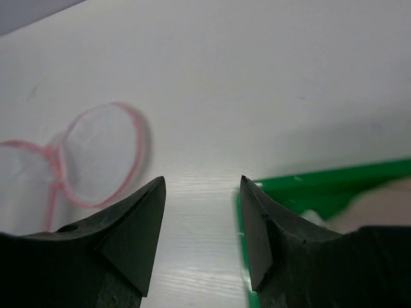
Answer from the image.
Q: Left or right: where is the green tray at (308, 183) relative to the jaws?
A: right
Q: Project the fingertip-to-green tray at (308, 183) vector onto the approach axis: how long is it?
A: roughly 4.6cm
